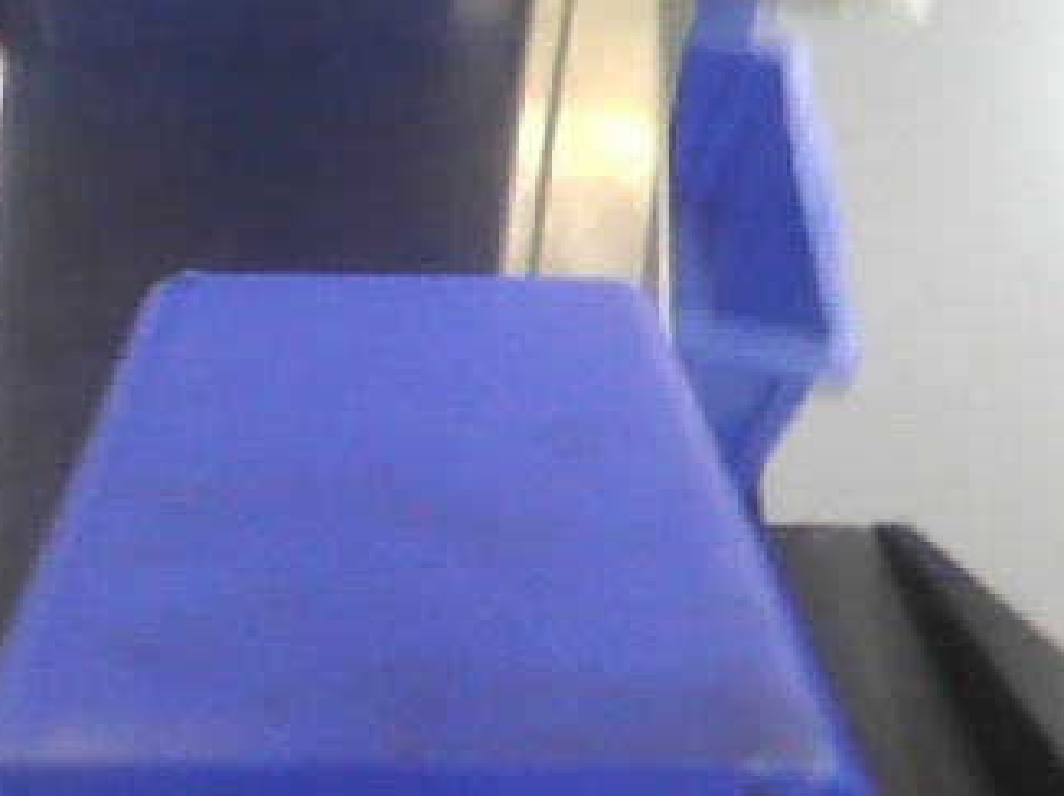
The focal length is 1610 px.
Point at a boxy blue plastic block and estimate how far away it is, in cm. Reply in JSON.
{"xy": [406, 712], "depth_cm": 7.1}
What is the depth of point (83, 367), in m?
0.394
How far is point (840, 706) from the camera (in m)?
0.087
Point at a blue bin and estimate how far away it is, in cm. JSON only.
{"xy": [726, 288], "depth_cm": 121.9}
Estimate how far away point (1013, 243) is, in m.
1.615
